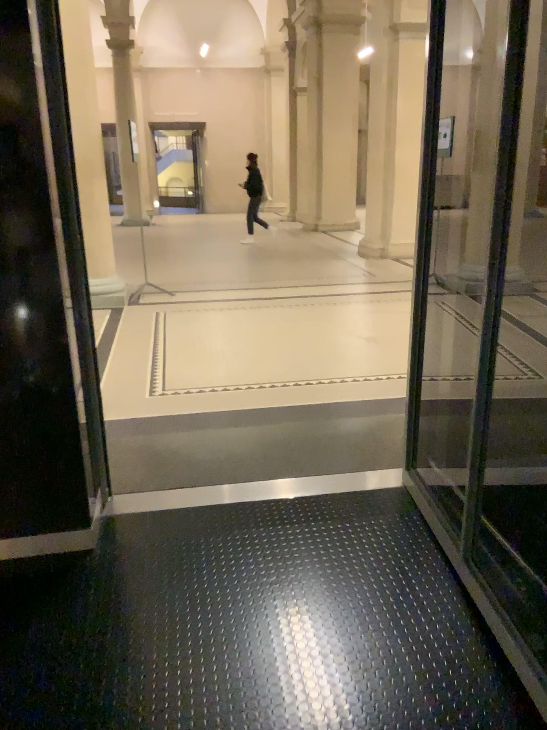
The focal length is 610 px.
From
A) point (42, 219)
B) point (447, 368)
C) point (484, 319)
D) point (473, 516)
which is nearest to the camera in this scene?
point (484, 319)

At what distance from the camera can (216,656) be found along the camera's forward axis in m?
1.84

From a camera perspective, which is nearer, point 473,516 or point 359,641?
point 359,641

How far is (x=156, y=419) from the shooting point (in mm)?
3492

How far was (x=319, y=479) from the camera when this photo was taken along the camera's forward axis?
9.19 feet

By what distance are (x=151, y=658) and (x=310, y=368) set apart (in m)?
2.66

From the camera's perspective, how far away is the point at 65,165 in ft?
7.43

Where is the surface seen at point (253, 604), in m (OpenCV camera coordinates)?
(-0.06, 0.82, 2.03)

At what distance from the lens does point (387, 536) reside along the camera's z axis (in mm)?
2375

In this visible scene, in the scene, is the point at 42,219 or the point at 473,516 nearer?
the point at 42,219

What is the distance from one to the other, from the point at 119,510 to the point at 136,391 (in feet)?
4.75

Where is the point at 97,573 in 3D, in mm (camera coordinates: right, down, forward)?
(-630, 775, 2186)

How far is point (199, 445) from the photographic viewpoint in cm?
318

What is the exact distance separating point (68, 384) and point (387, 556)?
1308 millimetres

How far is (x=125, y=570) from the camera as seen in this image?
219 centimetres

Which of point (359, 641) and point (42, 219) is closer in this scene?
point (359, 641)

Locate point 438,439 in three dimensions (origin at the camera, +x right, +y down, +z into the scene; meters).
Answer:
(0.83, 0.41, 3.04)

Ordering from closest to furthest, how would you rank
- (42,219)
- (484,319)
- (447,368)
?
(484,319)
(42,219)
(447,368)

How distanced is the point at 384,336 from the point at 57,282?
3.32m

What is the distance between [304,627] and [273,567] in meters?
0.30

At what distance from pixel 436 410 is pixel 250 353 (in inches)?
63.6

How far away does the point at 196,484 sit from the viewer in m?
2.76

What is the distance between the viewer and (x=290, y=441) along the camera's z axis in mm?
3197
